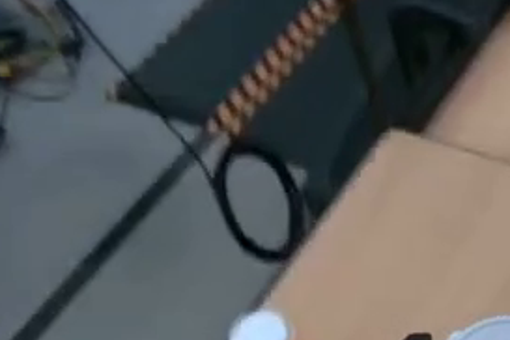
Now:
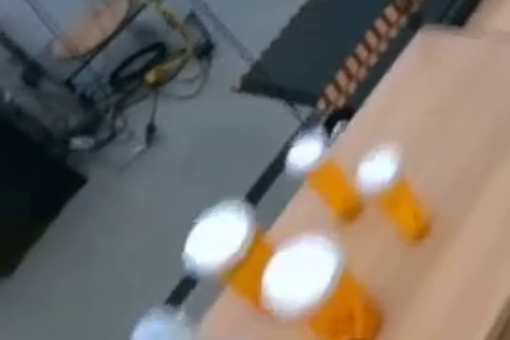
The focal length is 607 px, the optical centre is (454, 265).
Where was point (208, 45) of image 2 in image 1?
[76, 42]
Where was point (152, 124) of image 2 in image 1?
[1, 127]
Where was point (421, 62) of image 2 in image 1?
[393, 173]
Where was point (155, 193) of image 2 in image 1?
[0, 211]
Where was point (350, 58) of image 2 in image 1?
[247, 77]
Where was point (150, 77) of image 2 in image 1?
[0, 70]
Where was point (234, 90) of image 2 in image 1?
[109, 98]
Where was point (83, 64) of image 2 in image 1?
out of view
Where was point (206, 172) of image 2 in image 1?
[67, 192]
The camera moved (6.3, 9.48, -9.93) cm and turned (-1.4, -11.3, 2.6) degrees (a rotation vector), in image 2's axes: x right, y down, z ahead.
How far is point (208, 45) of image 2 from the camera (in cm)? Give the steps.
In image 1: (76, 42)
Lens distortion: too large to triangulate
Depth ≈ 241.0 cm
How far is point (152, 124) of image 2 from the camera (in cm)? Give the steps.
In image 1: (1, 127)
Lens distortion: too large to triangulate
Depth ≈ 227.1 cm
